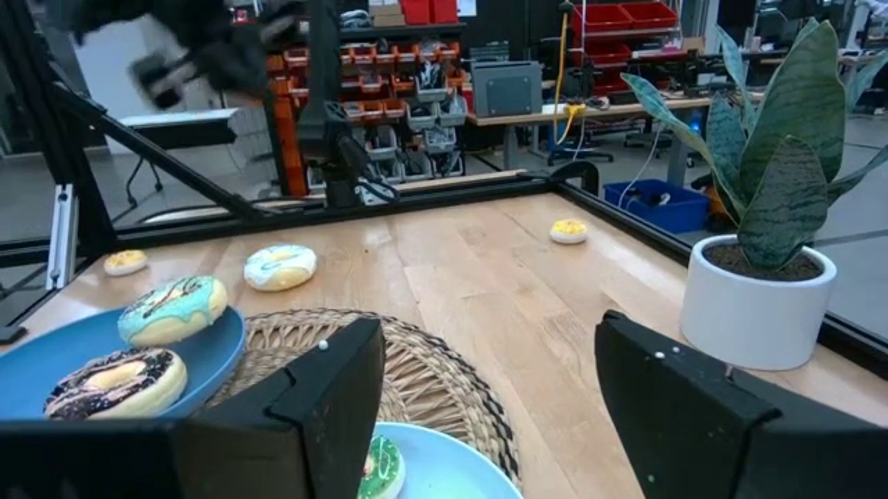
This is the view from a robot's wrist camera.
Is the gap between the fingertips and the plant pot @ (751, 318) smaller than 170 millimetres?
no
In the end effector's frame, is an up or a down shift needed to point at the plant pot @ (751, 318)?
down
